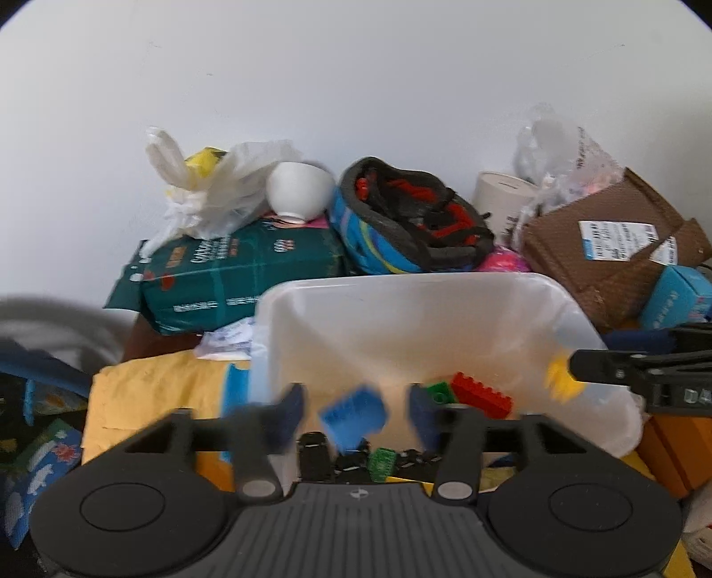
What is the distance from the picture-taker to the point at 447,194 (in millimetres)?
522

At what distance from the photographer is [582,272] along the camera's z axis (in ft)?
1.163

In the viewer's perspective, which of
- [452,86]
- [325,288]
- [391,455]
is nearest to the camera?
[325,288]

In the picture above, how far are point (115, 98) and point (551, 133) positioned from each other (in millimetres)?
739

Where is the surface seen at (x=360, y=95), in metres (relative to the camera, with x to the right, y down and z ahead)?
(0.007, -0.329, 0.419)

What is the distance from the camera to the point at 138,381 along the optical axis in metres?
0.299

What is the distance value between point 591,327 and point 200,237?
470 mm

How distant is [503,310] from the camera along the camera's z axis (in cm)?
30.2

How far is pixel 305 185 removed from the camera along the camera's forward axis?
1.333 ft

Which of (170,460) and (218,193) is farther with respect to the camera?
(218,193)

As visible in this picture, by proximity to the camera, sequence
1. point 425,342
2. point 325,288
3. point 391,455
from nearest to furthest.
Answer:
point 325,288 → point 391,455 → point 425,342

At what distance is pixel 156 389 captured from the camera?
29.8cm

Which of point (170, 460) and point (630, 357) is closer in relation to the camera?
point (170, 460)

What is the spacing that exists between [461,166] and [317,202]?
27.9 centimetres

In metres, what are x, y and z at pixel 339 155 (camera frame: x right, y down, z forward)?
(-0.025, -0.251, 0.478)

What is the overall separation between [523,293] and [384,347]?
0.143 meters

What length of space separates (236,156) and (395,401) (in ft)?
1.124

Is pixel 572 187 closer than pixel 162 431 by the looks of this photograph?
No

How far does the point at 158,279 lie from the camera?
0.355 meters

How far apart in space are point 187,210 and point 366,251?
230mm

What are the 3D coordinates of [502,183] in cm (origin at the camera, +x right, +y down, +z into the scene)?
(25.5, -22.9, 50.5)

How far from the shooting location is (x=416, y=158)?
0.505m

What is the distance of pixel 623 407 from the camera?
0.184 meters
